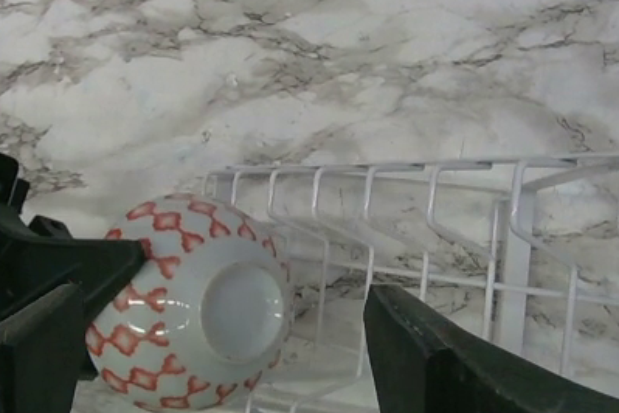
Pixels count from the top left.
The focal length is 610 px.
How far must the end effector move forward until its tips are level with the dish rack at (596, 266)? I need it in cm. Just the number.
13.1
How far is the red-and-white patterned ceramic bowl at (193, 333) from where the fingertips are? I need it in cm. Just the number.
13.2
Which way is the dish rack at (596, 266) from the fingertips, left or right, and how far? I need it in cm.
22.1 right
